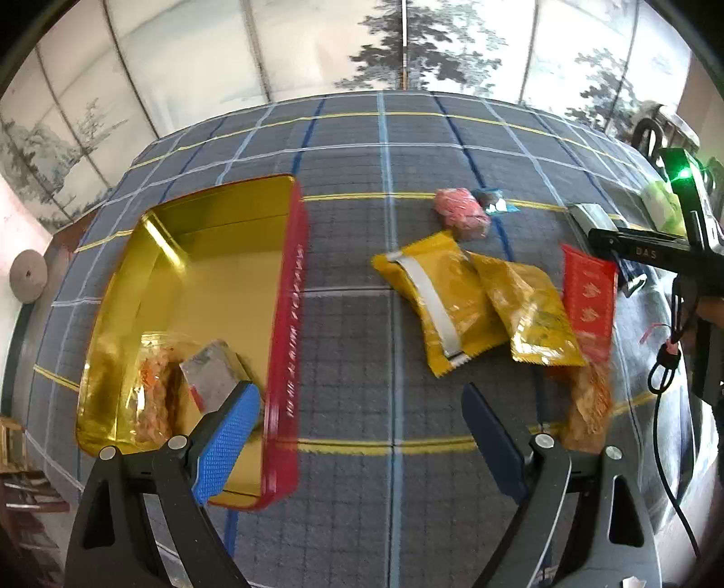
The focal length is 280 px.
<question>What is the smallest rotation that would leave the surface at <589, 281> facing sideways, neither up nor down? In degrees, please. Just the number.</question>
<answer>74</answer>
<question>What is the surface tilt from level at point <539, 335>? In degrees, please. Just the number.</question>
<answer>21</answer>
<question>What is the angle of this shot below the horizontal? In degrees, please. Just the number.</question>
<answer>59</answer>
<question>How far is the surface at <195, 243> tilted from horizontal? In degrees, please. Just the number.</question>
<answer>5</answer>
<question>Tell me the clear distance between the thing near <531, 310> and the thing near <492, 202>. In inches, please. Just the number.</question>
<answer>2</answer>
